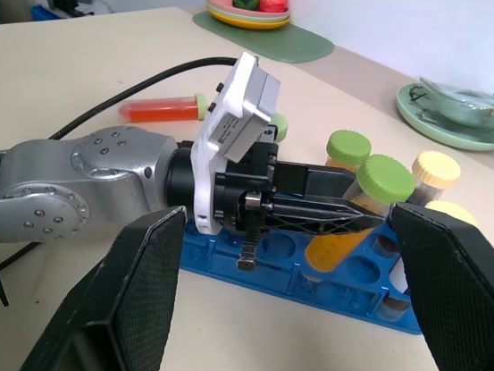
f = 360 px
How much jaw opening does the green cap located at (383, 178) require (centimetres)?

It's about 3.1 centimetres across.

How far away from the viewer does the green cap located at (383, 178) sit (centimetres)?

I'd say 20.7 centimetres.

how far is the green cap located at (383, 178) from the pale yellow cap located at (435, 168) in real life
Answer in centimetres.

Looks like 8.7 centimetres.

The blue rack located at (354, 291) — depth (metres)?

Its depth is about 0.278 metres.

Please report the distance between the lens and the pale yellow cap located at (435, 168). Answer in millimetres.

Roughly 269 millimetres.

